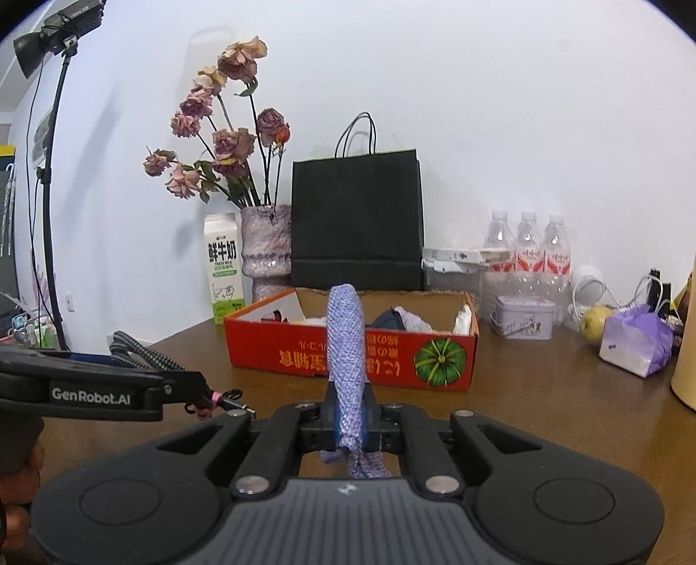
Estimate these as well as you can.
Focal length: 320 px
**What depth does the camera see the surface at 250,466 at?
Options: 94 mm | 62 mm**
62 mm

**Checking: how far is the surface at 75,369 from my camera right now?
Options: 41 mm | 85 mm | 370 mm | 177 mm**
85 mm

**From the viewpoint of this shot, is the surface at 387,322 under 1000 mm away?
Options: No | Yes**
Yes

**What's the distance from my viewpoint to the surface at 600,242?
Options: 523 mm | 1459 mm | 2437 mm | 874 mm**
523 mm

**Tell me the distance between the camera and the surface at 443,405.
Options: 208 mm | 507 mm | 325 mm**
325 mm

